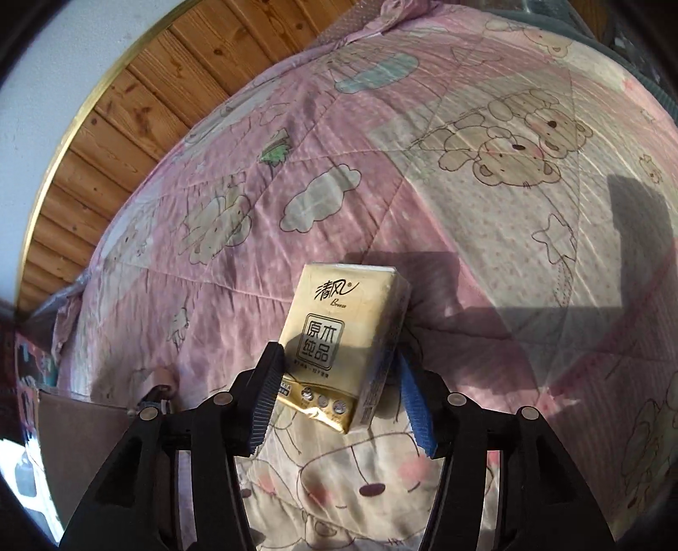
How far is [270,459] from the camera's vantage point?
0.126 metres

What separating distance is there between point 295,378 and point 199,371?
0.358ft

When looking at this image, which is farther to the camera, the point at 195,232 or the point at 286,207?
the point at 195,232

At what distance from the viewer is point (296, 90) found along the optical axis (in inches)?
11.04

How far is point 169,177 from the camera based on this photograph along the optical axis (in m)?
0.353

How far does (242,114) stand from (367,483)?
447mm

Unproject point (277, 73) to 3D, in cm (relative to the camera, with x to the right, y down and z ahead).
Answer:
(-9.7, -34.7, 32.6)

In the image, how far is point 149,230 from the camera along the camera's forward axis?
31.0 centimetres

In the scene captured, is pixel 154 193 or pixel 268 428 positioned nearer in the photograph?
pixel 268 428

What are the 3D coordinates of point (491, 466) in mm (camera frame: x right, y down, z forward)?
(73, 86, 82)

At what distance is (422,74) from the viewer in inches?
7.82

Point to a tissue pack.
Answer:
(339, 348)

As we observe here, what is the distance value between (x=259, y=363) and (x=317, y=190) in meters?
0.135

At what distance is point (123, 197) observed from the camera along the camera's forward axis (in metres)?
0.382

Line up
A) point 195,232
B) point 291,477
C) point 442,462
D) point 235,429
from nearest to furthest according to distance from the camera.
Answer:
point 235,429, point 442,462, point 291,477, point 195,232

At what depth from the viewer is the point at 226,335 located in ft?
0.563

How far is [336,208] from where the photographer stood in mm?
172

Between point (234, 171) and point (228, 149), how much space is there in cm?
6.3
